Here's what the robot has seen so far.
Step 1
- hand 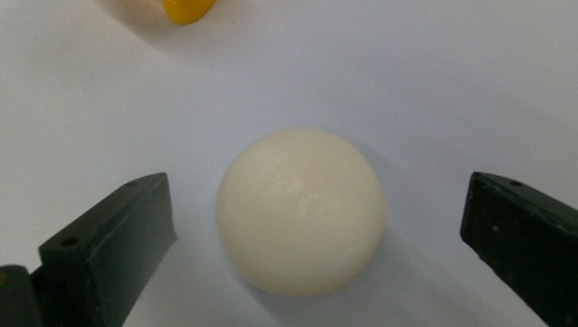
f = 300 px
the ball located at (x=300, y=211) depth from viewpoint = 0.11m
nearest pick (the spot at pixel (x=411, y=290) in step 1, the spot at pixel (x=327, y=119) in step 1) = The spot at pixel (x=411, y=290) in step 1
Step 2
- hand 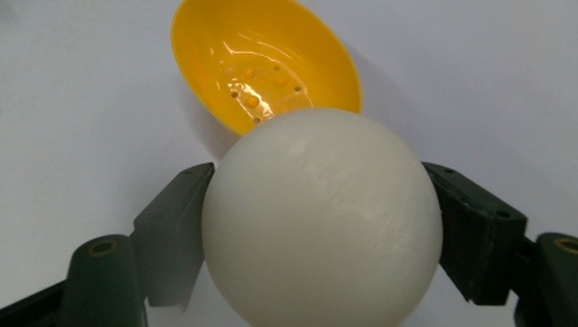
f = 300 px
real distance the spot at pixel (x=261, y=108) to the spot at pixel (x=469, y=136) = 0.13m
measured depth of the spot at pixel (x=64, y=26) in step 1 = 0.21m
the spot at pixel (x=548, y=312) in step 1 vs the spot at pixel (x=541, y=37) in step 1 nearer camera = The spot at pixel (x=548, y=312) in step 1
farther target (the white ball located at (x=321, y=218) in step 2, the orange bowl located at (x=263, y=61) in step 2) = The orange bowl
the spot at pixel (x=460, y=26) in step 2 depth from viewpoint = 0.21m
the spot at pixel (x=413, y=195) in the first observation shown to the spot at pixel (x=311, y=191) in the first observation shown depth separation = 0.03m
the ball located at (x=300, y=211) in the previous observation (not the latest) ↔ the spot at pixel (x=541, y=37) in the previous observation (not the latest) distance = 0.18m
